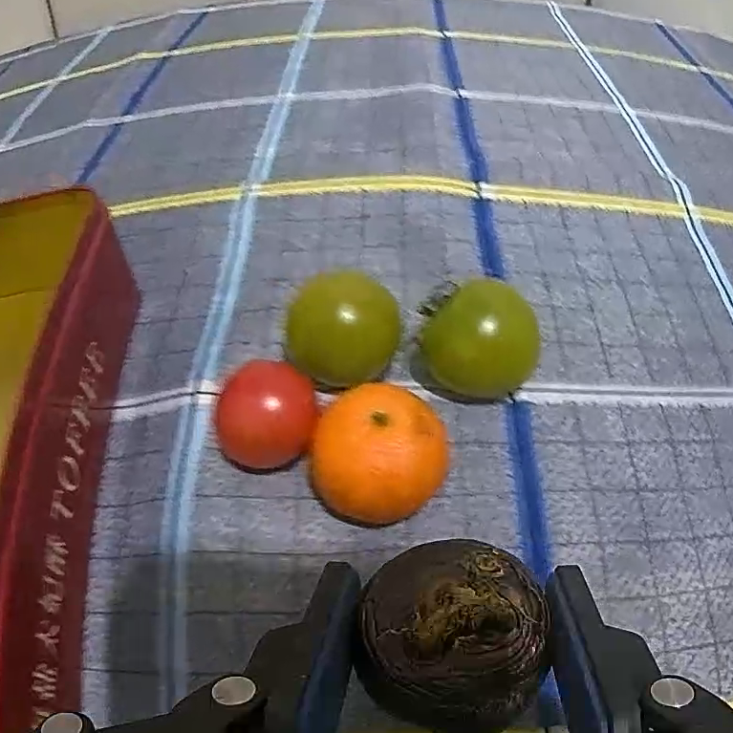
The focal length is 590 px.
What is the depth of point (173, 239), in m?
0.222
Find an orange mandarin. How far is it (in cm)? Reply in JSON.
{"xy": [378, 451], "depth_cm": 14.5}
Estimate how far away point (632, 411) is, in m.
0.190
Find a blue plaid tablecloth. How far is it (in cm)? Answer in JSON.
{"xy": [639, 277], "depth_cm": 22.7}
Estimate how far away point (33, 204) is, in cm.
16.6
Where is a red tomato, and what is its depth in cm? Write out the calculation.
Position in the image: (267, 416)
Edge pixels: (267, 360), (267, 472)
Apparent span = 472 − 360 = 112 px
Real span ≈ 3.1 cm
Depth = focal length × real span ÷ apparent span = 590 × 3.1 ÷ 112 = 16.3 cm
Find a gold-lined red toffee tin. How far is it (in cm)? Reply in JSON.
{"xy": [61, 487], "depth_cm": 13.6}
